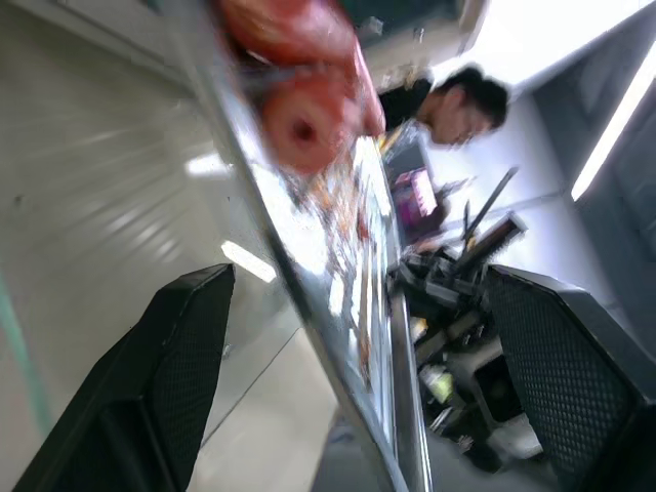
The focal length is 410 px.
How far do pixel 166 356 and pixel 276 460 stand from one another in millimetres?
180

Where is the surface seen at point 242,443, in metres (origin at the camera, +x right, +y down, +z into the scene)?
(-0.041, 0.095, 0.194)

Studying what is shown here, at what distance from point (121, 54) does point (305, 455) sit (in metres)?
0.237

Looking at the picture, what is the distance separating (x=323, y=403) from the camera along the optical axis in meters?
0.277

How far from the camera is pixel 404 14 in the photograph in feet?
0.898

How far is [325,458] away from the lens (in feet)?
0.850

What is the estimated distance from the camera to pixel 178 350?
0.223 ft

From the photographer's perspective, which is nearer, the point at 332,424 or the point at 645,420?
the point at 645,420

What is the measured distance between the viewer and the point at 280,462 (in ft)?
0.718

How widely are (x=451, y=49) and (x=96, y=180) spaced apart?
257 millimetres

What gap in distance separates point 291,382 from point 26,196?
17.5 centimetres

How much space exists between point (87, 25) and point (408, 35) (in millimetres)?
204

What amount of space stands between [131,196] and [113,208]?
0.039ft

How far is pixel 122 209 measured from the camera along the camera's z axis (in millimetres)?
162

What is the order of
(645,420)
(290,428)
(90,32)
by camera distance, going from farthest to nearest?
1. (290,428)
2. (90,32)
3. (645,420)

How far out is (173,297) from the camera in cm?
7.6

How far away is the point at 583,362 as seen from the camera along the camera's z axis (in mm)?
65

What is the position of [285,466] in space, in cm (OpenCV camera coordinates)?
(-2.4, 12.2, 22.2)

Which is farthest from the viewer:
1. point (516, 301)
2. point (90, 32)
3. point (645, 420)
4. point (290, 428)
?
point (290, 428)

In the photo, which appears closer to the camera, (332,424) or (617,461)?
(617,461)

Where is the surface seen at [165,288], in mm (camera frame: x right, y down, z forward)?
(-32, 8, 80)

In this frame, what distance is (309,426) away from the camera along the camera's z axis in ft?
0.835
